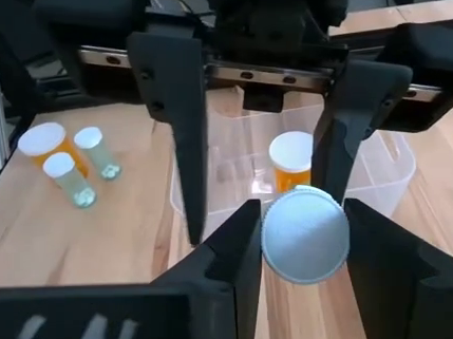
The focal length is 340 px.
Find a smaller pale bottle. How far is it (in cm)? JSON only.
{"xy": [59, 167], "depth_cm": 32.7}
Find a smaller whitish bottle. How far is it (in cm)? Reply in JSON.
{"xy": [90, 140], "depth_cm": 35.1}
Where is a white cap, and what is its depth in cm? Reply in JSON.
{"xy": [305, 225], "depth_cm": 9.4}
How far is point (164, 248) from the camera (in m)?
0.320
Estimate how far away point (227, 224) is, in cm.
8.6
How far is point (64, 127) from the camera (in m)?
0.463
